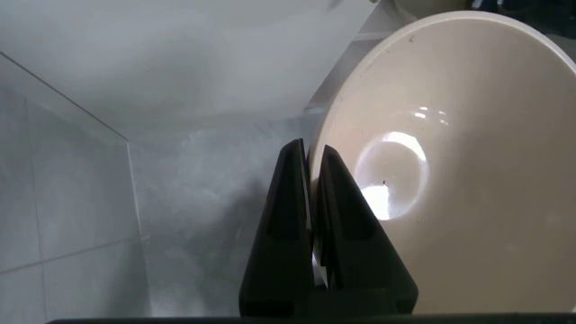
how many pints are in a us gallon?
there are 8 us pints in a us gallon.
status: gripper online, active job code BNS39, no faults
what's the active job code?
the active job code is BNS39.
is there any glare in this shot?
yes, there are bright light reflections on the shiny surface of the round dish.
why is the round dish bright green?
it isn't green, it's a pale beige or cream colour.
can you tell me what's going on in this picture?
a dark two-fingered gripper is at the rim of a shiny beige dish, with grey tiles and a smooth pale surface behind it.
If I'm looking through this camera, how far away is pixel column 466, row 200?
15.4 cm
What's the depth of the point at column 450, row 162 in this frame?
15.8 cm
